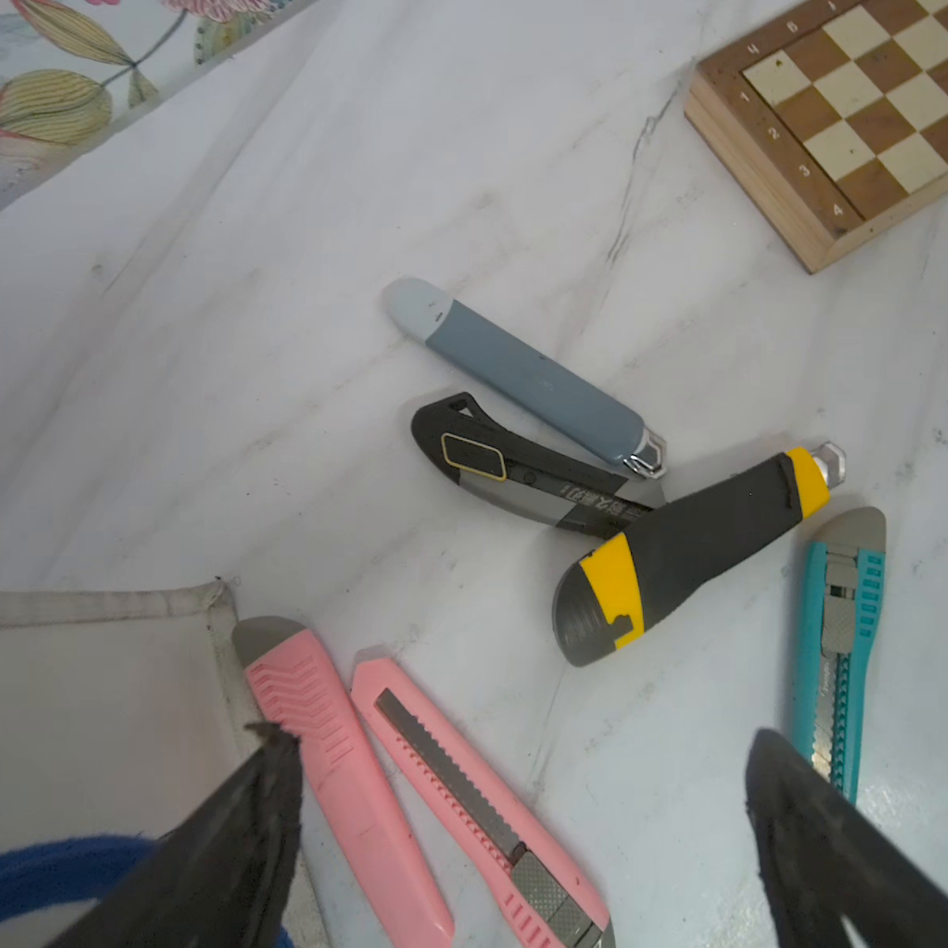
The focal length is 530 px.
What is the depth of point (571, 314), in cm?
28.7
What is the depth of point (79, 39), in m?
0.328
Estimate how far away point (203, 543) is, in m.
0.269
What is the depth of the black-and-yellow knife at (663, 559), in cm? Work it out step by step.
Actual size ~ 16.1 cm
Edges: (556, 636), (829, 442)
Size in the image = sqrt((829 - 556)**2 + (636 - 442)**2) = 335 px
Distance from the camera = focal length * actual size / size in the image = 530 * 16.1 / 335 = 25.5 cm
